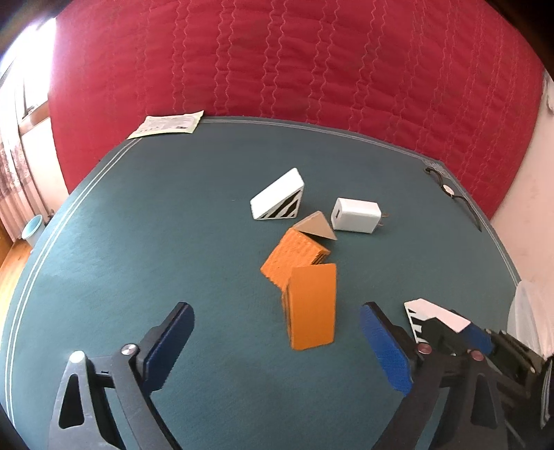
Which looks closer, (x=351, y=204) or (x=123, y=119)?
(x=351, y=204)

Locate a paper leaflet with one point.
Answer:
[166, 125]

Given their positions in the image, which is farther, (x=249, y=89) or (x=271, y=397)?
(x=249, y=89)

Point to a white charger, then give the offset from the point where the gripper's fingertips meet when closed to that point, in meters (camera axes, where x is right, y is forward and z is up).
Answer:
(357,215), offset (0.074, 0.057, 0.060)

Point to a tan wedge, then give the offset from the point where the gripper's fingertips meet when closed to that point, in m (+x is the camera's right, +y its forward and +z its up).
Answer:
(317, 227), offset (0.033, 0.041, 0.047)

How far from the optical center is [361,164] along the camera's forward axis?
0.312m

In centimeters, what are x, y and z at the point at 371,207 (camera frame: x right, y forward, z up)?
(9.1, 19.1, 3.4)

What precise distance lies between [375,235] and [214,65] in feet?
1.431

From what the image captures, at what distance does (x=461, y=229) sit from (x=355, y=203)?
22.8 cm

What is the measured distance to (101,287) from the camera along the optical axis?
134mm

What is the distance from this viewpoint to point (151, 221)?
0.187 m

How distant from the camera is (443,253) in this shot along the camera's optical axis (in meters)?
0.207

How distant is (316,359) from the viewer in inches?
4.98

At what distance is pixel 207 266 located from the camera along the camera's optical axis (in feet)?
0.539

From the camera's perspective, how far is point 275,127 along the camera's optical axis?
0.372m

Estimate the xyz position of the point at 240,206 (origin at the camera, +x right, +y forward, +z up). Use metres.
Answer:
(-0.038, 0.213, 0.037)

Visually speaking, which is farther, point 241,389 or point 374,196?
point 374,196

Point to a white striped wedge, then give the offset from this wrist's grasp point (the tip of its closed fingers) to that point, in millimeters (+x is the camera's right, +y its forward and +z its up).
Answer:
(277, 201), offset (0, 61, 72)

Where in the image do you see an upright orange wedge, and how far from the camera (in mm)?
[312,306], 128 mm

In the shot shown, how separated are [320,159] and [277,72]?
0.230 m

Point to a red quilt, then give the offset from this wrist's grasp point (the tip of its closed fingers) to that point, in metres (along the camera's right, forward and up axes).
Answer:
(294,59), offset (0.034, 0.178, 0.401)

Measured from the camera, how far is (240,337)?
0.131 m

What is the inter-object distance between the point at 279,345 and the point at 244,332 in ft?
0.082
